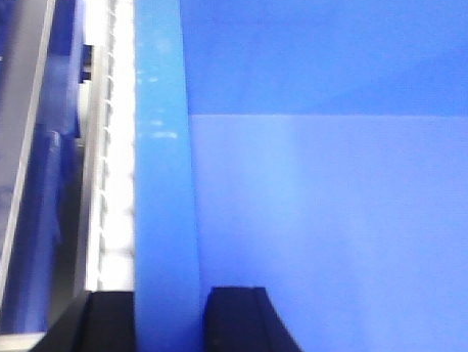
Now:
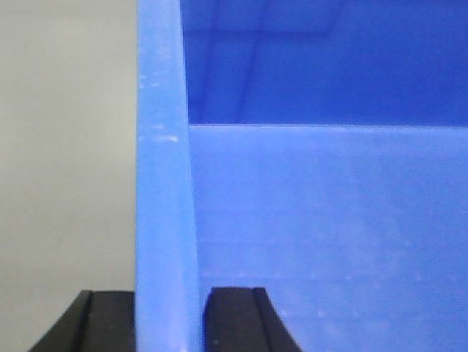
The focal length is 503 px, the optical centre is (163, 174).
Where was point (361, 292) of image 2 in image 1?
[358, 271]
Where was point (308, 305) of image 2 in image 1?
[305, 284]
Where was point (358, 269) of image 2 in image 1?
[356, 249]
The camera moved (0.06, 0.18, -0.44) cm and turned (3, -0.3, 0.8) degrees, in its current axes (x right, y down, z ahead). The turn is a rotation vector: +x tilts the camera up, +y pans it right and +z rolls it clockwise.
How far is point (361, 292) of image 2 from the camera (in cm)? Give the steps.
In image 1: (358, 271)
Lens distortion: small
With the camera's turn undone = (358, 271) rotated by (-3, 0.3, -0.8) degrees = (365, 296)
Disparity in x = 365 - 361 = 4 px, too small to triangulate
Depth ≈ 29.5 cm
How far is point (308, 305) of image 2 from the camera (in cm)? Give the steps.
In image 1: (305, 284)
Lens distortion: small
With the camera's turn undone = (305, 284) rotated by (-3, 0.3, -0.8) degrees = (311, 310)
Disparity in y = 310 - 305 = 5 px, too small to triangulate
Depth ≈ 28.8 cm
